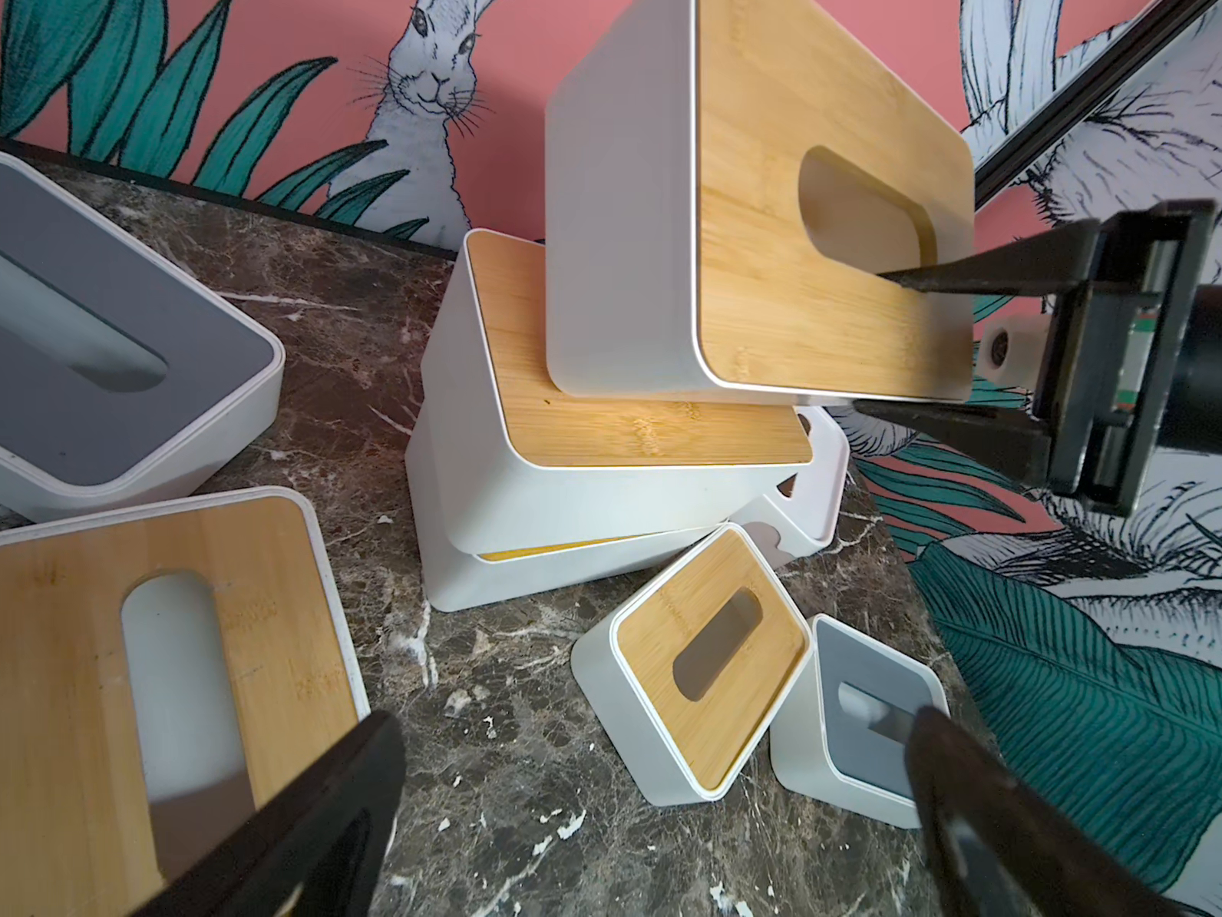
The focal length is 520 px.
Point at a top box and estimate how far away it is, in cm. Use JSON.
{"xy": [757, 176], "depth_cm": 15.5}
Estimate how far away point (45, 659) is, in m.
0.197
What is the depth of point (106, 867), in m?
0.181
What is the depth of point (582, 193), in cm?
18.8
